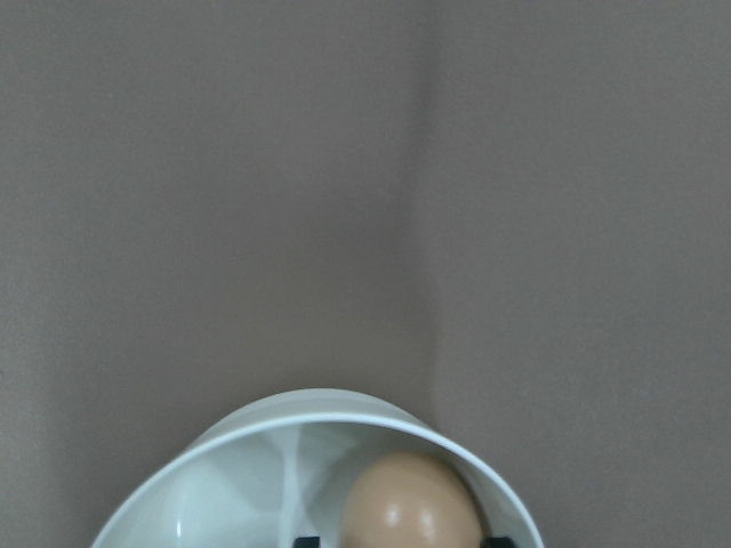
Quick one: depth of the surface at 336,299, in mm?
165 millimeters

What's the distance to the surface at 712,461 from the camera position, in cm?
18 centimeters

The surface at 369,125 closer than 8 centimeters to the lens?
no

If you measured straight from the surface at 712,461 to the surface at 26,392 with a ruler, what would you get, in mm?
227 millimeters

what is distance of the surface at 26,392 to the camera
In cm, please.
17 centimeters

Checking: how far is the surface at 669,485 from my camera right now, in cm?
18 centimeters

